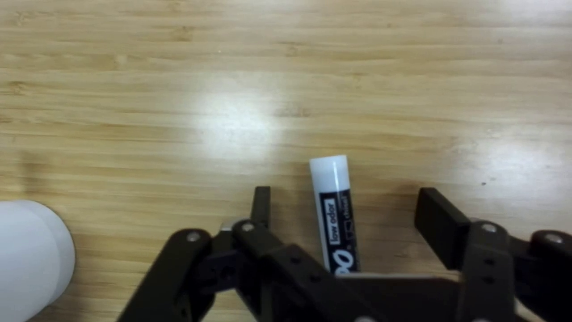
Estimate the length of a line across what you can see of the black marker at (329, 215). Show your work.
Real size ≈ 1.7 cm
Opposite edges: (317, 217), (352, 213)
Size in pixels = √((352 − 317)² + (217 − 213)²) = 35 px
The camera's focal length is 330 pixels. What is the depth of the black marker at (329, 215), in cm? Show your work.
Depth = focal length × real size / size in pixels = 330 × 1.7 / 35 = 16.0 cm
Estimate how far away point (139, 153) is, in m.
0.180
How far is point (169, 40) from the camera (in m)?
0.177
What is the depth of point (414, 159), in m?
0.169
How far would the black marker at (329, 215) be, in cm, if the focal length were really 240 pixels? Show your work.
Depth = focal length × real size / size in pixels = 240 × 1.7 / 35 = 11.7 cm
